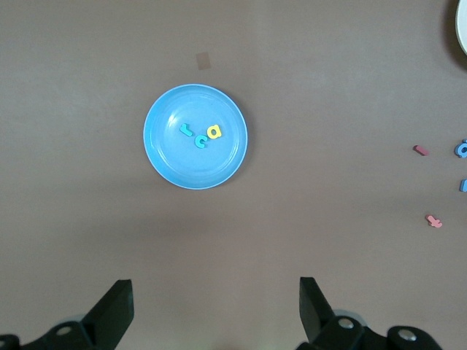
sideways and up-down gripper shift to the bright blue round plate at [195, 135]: left 6.9 cm; up 11.1 cm
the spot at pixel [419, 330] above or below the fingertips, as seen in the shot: below
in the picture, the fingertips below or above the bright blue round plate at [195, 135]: below
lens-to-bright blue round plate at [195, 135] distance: 55.0 cm
